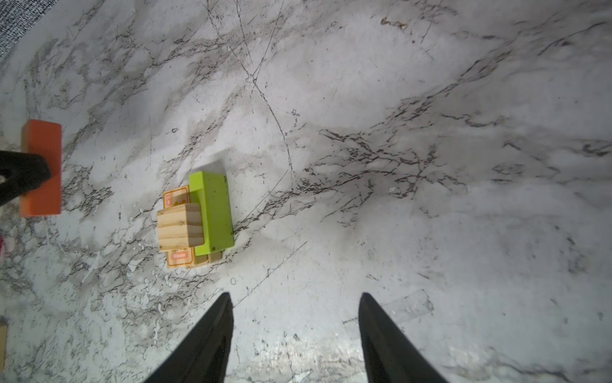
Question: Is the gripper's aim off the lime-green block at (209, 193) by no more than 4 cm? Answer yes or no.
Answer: No.

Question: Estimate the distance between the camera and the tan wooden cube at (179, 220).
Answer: 15.1 cm.

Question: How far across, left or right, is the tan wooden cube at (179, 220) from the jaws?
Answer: 8.1 cm to the left.

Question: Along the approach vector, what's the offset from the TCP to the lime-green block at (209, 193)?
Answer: 8.7 cm.

